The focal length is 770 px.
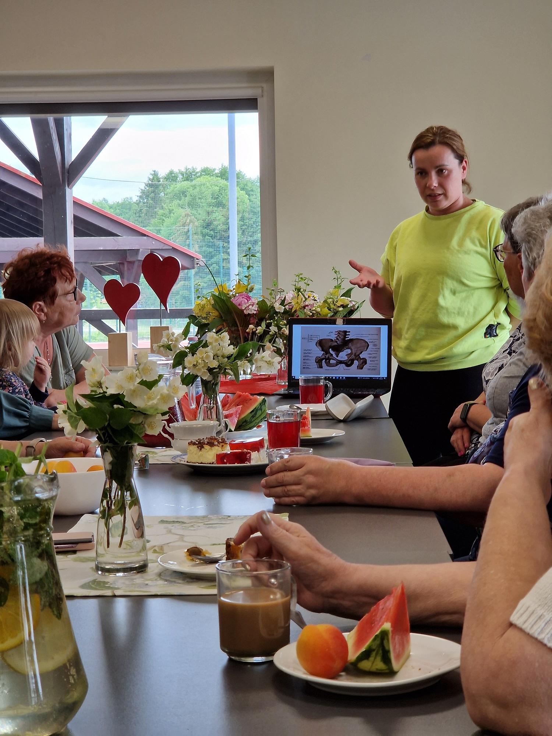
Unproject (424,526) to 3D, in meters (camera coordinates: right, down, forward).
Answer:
(0.24, 0.26, 1.27)

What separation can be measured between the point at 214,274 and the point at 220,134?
0.87m

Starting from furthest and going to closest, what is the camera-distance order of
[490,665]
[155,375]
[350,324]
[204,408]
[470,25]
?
[470,25], [350,324], [204,408], [155,375], [490,665]

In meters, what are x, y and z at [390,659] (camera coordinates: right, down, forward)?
(0.11, 0.27, 0.73)

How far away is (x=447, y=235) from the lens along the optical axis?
3416 millimetres

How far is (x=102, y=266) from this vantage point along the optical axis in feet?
16.1

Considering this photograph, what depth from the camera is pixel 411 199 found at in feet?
14.7

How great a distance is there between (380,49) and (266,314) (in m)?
1.99

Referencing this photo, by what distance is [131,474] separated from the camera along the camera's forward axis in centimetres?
108

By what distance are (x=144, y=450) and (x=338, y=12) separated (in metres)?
3.30

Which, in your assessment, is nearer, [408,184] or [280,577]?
[280,577]

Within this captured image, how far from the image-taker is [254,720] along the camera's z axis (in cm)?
68

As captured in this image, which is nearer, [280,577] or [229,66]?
[280,577]

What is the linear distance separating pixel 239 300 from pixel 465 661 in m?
2.70

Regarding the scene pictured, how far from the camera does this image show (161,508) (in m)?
1.45

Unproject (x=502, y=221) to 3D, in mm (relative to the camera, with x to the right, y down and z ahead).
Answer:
(639, -414, 2186)

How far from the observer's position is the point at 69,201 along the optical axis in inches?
191

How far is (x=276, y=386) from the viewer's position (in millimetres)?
3314

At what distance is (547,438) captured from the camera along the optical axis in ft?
3.20

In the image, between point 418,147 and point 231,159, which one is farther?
point 231,159

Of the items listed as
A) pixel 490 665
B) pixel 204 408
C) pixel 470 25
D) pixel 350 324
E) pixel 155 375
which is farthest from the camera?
pixel 470 25

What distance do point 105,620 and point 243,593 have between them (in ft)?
0.74

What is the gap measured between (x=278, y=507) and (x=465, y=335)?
2112mm
